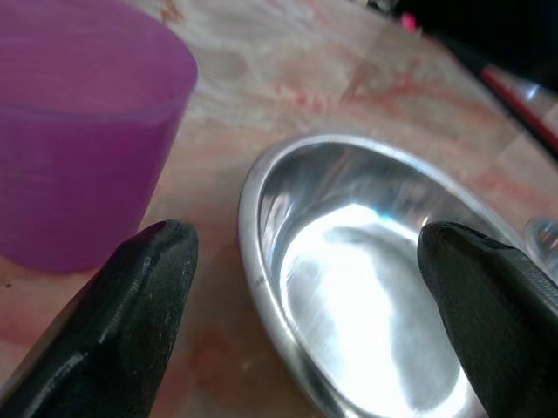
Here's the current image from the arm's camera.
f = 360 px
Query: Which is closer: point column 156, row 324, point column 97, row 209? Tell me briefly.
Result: point column 156, row 324
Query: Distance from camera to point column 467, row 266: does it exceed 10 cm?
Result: no
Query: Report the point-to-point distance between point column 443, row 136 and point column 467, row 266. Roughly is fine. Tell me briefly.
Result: Straight line: 37 cm.
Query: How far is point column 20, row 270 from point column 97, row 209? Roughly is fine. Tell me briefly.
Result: Close to 5 cm.
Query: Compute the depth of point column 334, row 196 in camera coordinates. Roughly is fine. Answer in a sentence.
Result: It's about 20 cm away.
